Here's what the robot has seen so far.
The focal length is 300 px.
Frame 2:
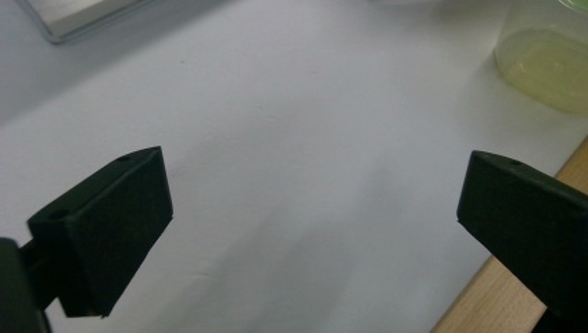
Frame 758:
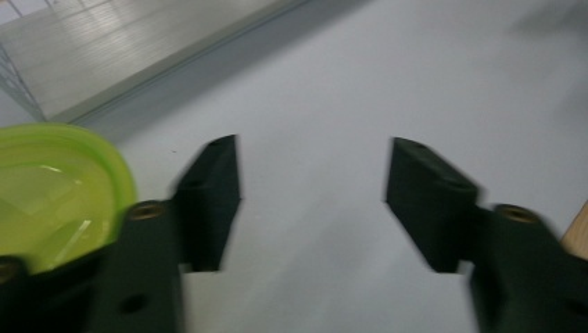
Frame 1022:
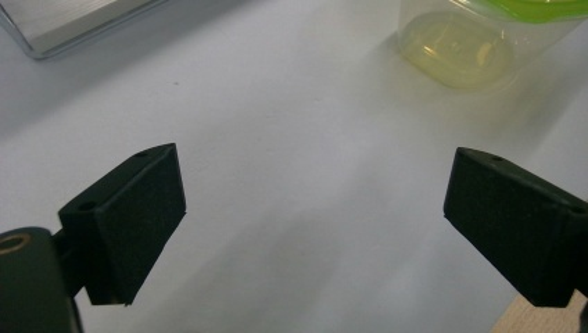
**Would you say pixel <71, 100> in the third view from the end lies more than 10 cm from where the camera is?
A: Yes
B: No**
A

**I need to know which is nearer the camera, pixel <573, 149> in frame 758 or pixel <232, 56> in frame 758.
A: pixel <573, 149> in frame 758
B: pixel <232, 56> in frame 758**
A

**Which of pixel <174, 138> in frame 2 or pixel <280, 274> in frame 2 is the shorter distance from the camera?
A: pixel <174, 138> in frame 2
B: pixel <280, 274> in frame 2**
B

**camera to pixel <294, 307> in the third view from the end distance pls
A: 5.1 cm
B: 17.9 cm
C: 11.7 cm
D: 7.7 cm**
C

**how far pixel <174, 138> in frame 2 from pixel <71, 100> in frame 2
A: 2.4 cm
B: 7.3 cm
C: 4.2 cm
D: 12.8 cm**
B

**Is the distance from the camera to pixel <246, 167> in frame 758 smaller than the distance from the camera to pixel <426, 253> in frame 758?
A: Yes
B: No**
B

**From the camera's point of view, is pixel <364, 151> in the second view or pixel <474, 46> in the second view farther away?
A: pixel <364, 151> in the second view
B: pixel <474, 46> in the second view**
B

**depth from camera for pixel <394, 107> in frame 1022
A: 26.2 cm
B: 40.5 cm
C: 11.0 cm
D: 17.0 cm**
D

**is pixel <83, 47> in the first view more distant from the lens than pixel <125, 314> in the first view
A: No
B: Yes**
B

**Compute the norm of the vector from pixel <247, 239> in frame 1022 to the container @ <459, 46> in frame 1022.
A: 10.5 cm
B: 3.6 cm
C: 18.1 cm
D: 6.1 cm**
C

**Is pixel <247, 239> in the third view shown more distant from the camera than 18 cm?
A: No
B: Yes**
A

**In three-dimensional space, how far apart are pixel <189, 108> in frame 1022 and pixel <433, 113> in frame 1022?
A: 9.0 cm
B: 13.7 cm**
B

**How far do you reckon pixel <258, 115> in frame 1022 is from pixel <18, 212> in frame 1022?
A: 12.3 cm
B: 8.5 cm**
A

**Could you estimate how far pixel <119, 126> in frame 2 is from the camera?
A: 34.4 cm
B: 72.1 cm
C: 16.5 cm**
C

